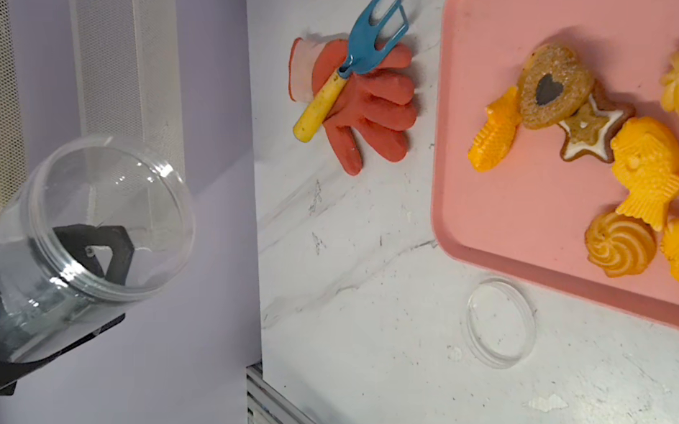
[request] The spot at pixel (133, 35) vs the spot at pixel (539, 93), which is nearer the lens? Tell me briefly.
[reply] The spot at pixel (539, 93) is in front.
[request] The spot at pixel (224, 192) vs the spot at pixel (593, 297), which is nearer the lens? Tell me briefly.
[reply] The spot at pixel (593, 297) is in front.
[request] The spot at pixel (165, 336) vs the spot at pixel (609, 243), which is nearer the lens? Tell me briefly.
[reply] The spot at pixel (609, 243) is in front.
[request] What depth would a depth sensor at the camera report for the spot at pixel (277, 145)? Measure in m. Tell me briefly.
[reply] I'd say 0.687 metres.
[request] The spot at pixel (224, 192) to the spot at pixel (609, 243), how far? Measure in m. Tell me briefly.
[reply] My estimate is 0.596 metres.
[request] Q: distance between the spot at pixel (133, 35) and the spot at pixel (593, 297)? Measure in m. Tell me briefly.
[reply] Best guess: 0.544 metres.
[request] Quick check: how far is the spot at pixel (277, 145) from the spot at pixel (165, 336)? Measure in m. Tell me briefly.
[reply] The distance is about 0.335 metres.
